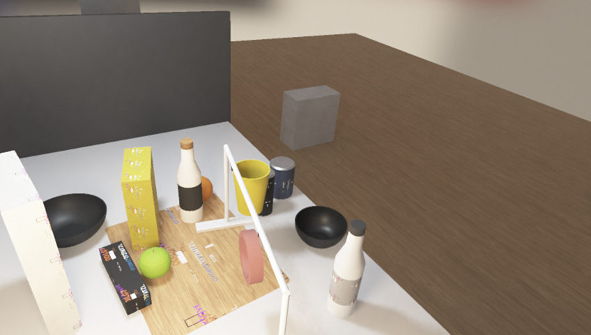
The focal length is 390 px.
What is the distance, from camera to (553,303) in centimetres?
189.2

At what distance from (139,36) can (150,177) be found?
1.975ft

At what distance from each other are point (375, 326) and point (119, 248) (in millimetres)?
586

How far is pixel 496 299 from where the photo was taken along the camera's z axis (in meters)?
1.88

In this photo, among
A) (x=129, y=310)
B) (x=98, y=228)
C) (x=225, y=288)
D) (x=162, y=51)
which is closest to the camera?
(x=129, y=310)

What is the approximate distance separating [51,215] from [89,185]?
172mm

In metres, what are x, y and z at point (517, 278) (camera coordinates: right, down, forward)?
(1.161, 0.581, 2.016)

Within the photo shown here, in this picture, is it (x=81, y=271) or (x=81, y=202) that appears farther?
(x=81, y=202)

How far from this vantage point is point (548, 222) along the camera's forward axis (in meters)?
2.46

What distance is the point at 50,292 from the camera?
0.67 meters

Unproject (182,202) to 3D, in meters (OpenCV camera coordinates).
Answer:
(-0.291, 0.089, 0.989)

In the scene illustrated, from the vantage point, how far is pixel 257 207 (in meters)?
0.89

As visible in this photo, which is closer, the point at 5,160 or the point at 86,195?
the point at 5,160

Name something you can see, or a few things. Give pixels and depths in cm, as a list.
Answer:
- box (141, 197): 85.2 cm
- bottle (348, 273): 74.0 cm

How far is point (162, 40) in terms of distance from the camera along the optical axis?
4.162ft

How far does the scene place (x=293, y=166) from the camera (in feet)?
3.61

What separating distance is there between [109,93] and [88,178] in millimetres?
295

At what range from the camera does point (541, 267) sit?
6.900 ft
